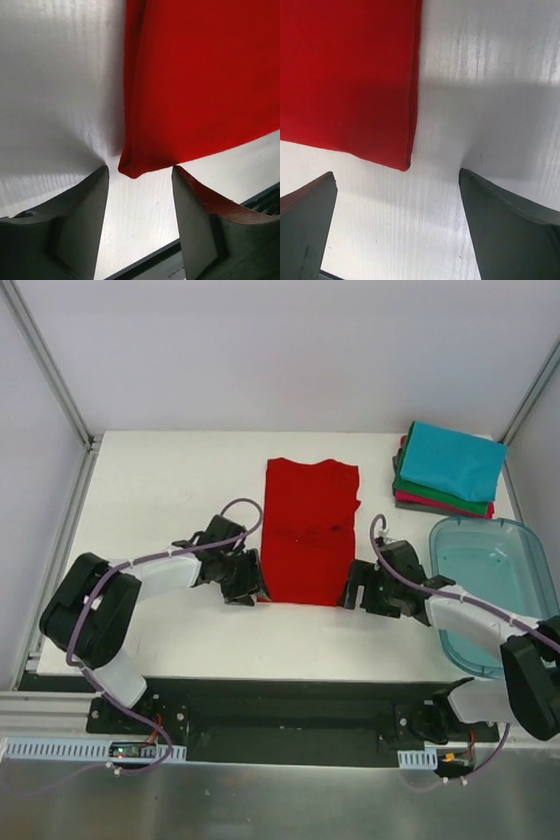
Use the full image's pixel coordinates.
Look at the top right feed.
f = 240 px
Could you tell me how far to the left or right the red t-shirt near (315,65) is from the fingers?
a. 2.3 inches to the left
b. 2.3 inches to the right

a

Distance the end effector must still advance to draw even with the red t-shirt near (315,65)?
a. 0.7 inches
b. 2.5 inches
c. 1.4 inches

b

